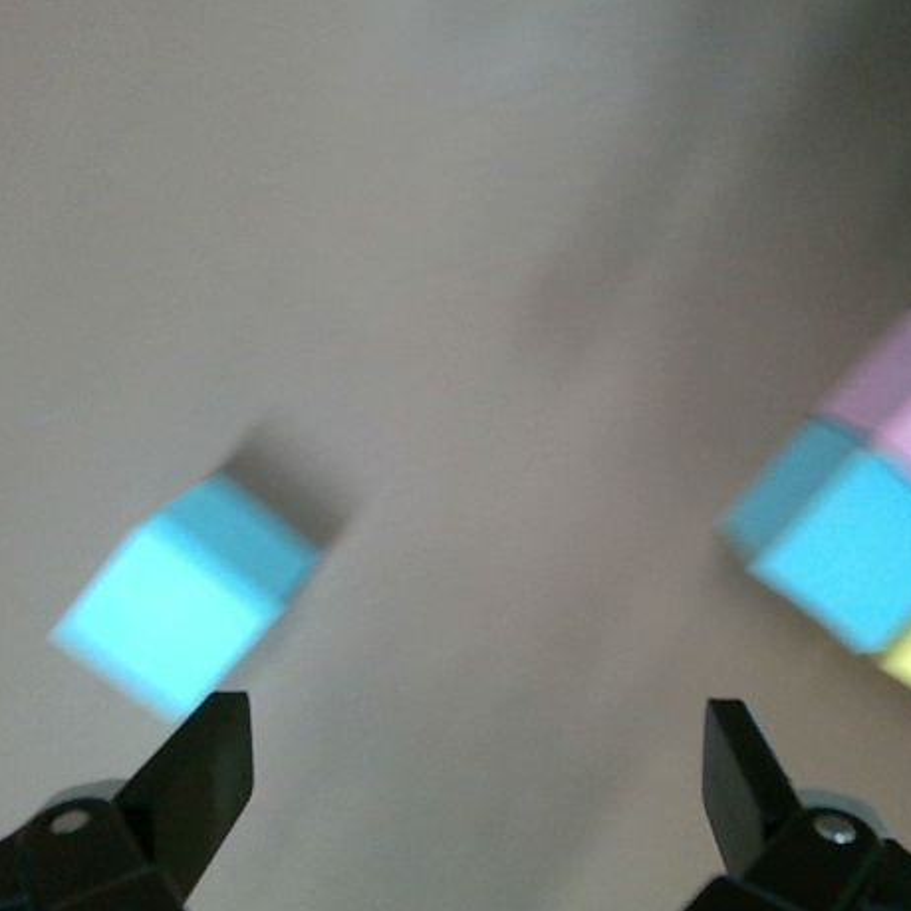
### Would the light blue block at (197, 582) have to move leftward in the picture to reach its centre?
no

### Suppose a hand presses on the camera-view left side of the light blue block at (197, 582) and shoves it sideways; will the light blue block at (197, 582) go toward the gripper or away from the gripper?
toward the gripper

